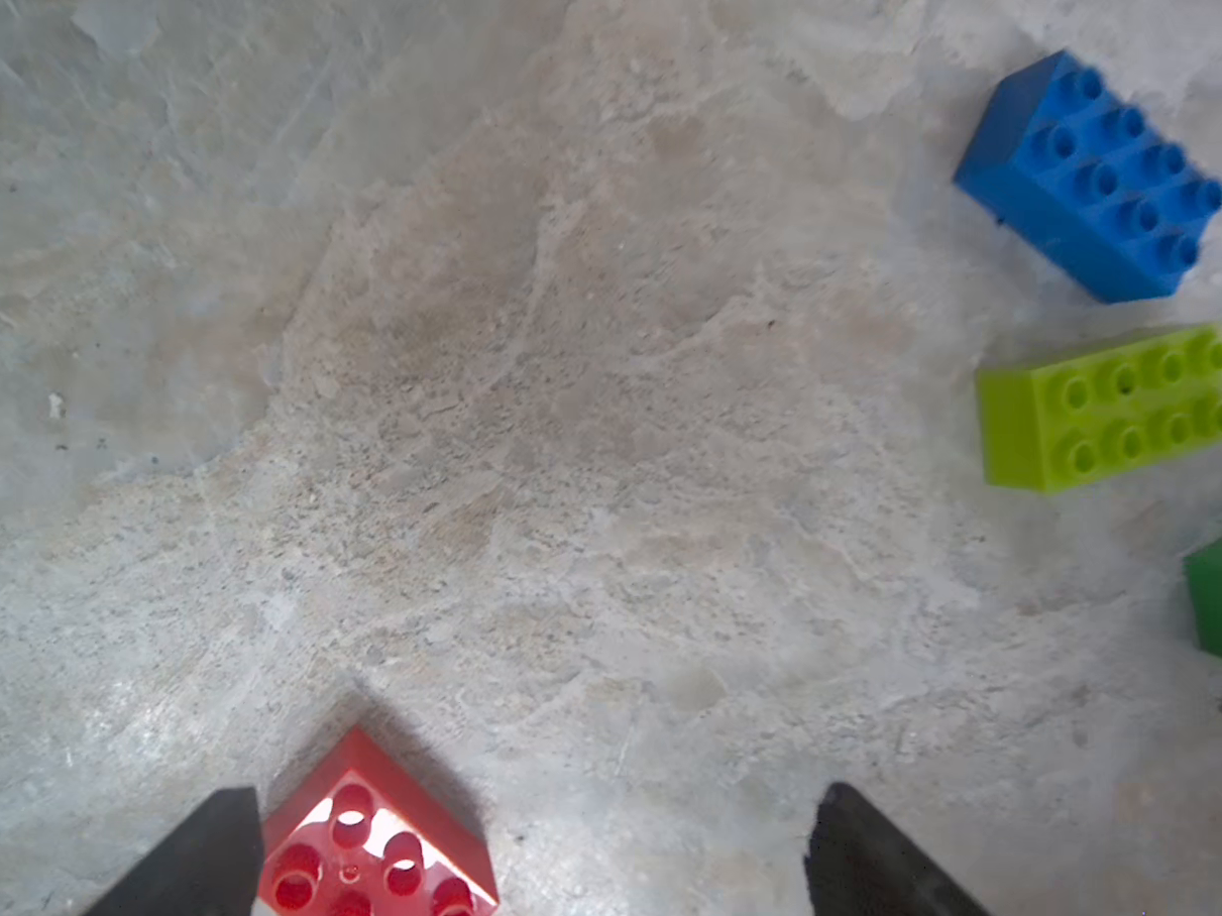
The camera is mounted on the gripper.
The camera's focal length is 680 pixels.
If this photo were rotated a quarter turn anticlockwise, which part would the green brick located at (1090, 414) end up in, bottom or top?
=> top
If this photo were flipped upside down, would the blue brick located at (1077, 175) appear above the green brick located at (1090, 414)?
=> no
